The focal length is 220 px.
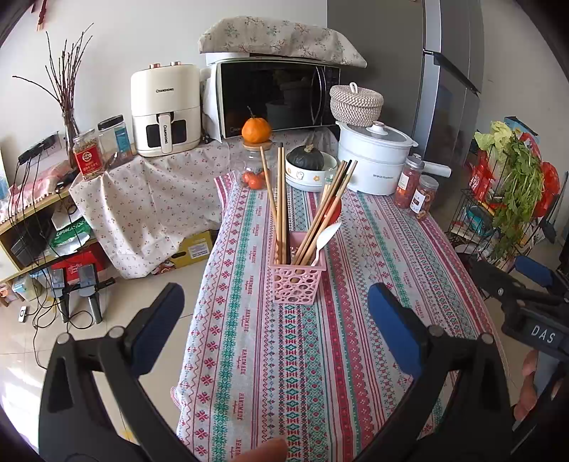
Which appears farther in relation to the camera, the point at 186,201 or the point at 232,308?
the point at 186,201

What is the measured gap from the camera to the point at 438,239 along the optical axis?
0.45 meters

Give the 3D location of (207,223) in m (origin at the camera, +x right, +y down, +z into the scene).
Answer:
(-0.246, -0.002, 0.770)

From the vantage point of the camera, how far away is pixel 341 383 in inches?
9.10

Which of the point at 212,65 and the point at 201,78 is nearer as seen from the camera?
the point at 212,65

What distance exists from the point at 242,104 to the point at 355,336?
639 mm

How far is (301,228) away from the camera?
0.49 meters

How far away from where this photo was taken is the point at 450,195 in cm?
111.4

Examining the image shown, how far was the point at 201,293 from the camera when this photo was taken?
0.35 meters

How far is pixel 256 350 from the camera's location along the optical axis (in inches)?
10.87

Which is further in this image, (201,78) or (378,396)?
(201,78)

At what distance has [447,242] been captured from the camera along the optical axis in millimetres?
443

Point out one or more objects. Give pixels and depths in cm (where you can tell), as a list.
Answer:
- orange [256,130]: 52.7 cm
- patterned tablecloth [285,355]: 27.1 cm
- pink perforated utensil holder [296,281]: 30.5 cm
- red spoon [336,211]: 30.5 cm
- white spoon [325,238]

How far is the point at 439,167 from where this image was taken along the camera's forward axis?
565 mm

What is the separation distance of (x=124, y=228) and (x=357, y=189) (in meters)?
0.73

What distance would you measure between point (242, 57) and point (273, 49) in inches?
3.76

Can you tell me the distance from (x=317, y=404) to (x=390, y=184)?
1.849 feet

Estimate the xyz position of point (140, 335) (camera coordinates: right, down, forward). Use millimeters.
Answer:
(-51, 42, 63)
